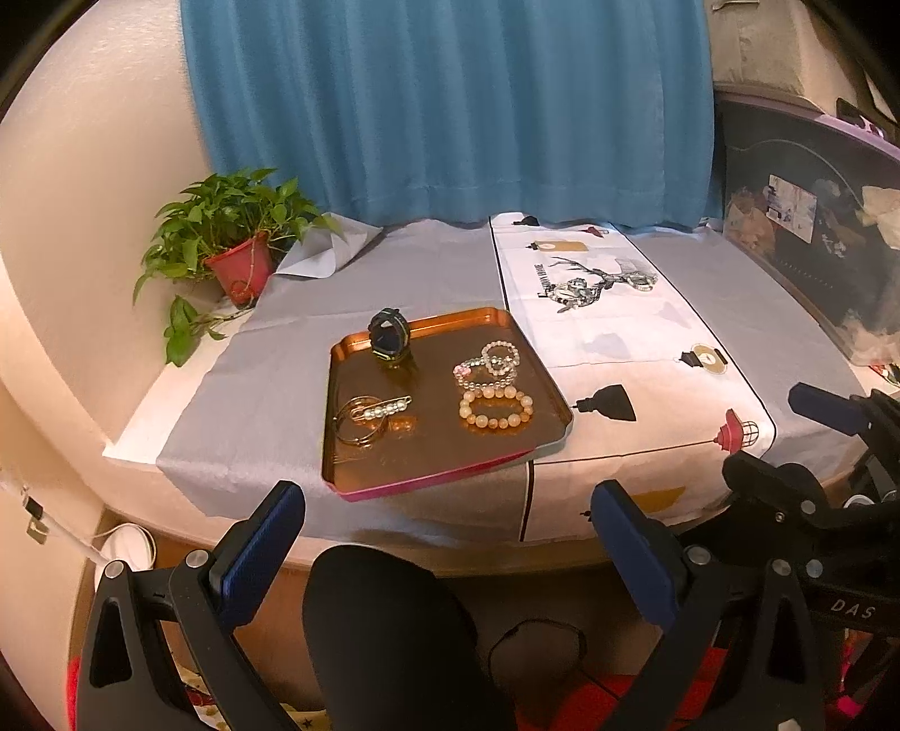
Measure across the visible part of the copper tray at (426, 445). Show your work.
Actual span: about 25.7 cm
Edges: (325, 424), (550, 376)
Apparent span = sqrt((550 - 325)^2 + (424 - 376)^2) = 230 px
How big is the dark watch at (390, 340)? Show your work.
Actual span: about 6.9 cm
Edges: (384, 309), (395, 361)
Apparent span = sqrt((395 - 384)^2 + (361 - 309)^2) = 53 px
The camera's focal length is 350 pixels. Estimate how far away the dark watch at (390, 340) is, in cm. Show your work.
Depth = focal length * actual span / apparent span = 350 * 6.9 / 53 = 45.6 cm
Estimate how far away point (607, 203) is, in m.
0.675
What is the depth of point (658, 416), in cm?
32.3
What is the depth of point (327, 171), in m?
0.648
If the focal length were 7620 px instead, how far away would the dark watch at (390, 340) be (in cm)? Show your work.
Depth = focal length * actual span / apparent span = 7620 * 6.9 / 53 = 992.0 cm
